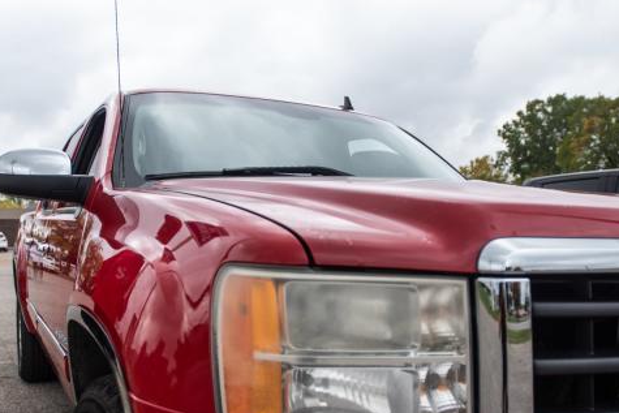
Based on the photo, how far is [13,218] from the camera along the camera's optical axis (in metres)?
70.1

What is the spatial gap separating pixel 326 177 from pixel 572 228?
0.93 m

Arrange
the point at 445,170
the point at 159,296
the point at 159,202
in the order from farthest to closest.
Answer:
the point at 445,170
the point at 159,202
the point at 159,296

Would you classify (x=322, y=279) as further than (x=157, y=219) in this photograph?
No

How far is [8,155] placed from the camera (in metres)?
2.34

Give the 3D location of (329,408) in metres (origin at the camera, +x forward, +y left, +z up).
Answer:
(1.08, -0.03, -0.35)

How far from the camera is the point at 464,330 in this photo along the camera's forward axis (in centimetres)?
112

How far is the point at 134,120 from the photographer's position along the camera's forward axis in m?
2.47

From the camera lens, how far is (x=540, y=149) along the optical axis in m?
69.3

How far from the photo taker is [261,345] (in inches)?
43.7

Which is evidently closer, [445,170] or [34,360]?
[445,170]

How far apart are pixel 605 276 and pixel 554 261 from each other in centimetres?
13

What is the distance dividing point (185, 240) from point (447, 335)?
575mm

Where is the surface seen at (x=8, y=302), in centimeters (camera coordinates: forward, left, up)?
(1062, 508, -163)

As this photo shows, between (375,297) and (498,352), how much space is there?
229 millimetres

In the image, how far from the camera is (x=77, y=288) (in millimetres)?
2024

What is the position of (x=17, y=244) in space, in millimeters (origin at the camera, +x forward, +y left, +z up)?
(4518, 2072, -274)

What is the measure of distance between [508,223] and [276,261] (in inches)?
17.1

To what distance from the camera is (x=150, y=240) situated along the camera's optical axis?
1.53m

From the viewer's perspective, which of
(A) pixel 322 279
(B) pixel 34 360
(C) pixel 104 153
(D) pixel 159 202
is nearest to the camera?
(A) pixel 322 279

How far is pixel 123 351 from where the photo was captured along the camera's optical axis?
1.45 metres

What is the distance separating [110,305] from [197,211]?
396 mm

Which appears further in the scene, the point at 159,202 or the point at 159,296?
the point at 159,202
